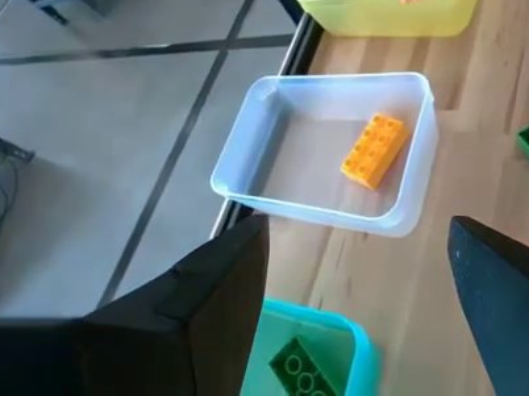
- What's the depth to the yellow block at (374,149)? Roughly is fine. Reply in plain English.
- From the viewpoint of this photo, the yellow block at (374,149) is 38 centimeters away.
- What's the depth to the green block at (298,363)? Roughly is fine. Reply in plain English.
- From the viewpoint of this photo, the green block at (298,363) is 33 centimeters away.
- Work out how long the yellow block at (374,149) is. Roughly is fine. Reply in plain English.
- Judging from the image, the yellow block at (374,149) is about 7 centimeters long.
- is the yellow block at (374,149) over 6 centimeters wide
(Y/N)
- N.
